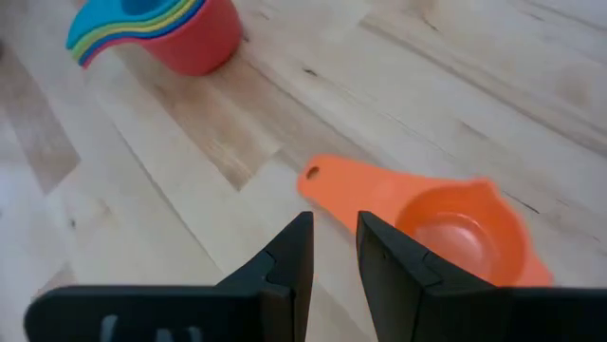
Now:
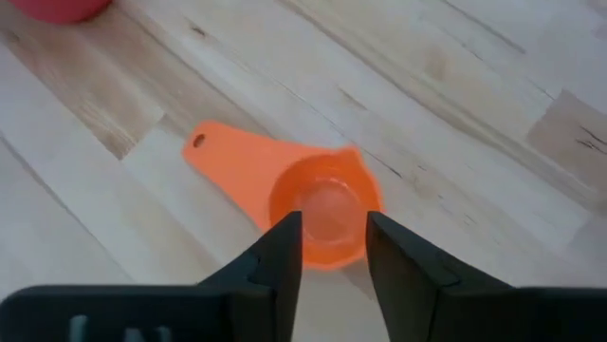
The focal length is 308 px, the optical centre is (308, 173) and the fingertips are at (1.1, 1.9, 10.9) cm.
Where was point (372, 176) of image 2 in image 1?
[513, 211]
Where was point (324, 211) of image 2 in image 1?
[448, 247]
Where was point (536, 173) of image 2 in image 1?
out of view
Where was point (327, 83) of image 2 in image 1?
[442, 114]
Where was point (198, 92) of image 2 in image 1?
[311, 128]
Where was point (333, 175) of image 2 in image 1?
[459, 209]
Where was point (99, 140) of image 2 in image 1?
[221, 173]
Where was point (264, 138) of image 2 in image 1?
[381, 169]
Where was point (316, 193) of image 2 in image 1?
[440, 228]
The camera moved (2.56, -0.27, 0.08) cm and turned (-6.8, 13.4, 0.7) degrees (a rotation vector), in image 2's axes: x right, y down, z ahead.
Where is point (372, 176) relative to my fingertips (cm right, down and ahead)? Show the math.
Match in image 1: (513, 211)
Lens distortion: small
With the camera's turn undone = (513, 211) rotated by (6.8, -13.4, -0.7) degrees = (421, 170)
Parallax in x = 421 − 372 = 49 px
Pixels from centre = 421 − 308 = 113 px
Depth = (focal length × move right − pixels from centre × move ahead) ÷ parallax = (308 × 2.56 − 113 × 0.08) ÷ 49 = (788.48 − 9.04) ÷ 49 = 779.44 ÷ 49 = 15.9 cm
Right of the camera = (x − centre x) × depth ÷ focal length = (372 − 308) × 15.9 ÷ 308 = 3.3 cm
Down from the camera = (y − centre y) × depth ÷ focal length = (176 − 173) × 15.9 ÷ 308 = 0.2 cm
From the fingertips = (right, down, depth) − fingertips = (3.3, 0.2, 15.9) − (1.1, 1.9, 10.9) = (2.2, -1.7, 5.0) cm
Between the fingers? no
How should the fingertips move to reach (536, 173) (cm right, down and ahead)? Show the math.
Match in image 1: out of view, so can't triangulate
Estimated depth ≈ 18.2 cm
Right of the camera ≈ 13.7 cm
Down from the camera ≈ 0.0 cm
From the fingertips = (right, down, depth) − fingertips = (13.7, 0.0, 18.2) − (1.1, 1.9, 10.9) = (12.6, -1.9, 7.3) cm
Between the fingers? no
